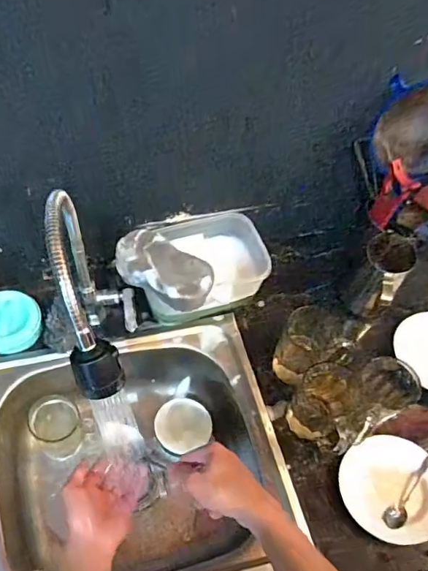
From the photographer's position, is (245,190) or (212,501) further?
(245,190)

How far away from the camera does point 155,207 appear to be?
783 millimetres

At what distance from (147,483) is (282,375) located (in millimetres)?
270

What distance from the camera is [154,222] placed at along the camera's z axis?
31.03 inches

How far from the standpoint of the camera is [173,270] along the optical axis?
0.683m

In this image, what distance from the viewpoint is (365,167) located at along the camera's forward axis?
803 millimetres

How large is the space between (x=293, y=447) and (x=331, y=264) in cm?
34.1

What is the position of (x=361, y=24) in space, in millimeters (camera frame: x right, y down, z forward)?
(184, -322, 720)

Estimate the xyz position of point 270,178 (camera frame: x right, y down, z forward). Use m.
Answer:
(0.085, -0.161, 0.819)

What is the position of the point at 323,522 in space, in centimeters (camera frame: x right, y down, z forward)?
(15.4, 32.9, 61.3)

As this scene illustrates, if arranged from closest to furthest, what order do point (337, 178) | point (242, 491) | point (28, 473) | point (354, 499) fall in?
point (242, 491)
point (354, 499)
point (28, 473)
point (337, 178)

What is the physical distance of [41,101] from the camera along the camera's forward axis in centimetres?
67.4

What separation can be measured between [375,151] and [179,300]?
36.6cm

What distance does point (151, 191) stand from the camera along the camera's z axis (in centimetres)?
77.1

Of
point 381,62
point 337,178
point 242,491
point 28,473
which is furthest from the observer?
point 337,178

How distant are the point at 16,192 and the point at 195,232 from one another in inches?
11.15

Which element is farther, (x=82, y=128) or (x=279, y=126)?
(x=279, y=126)

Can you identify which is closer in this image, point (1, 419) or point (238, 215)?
point (1, 419)

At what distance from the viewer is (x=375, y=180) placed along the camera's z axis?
0.805 meters

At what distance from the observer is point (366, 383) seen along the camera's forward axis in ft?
2.306

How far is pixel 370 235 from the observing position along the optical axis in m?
0.817

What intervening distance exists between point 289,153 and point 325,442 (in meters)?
0.447

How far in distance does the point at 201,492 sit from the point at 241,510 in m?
0.048
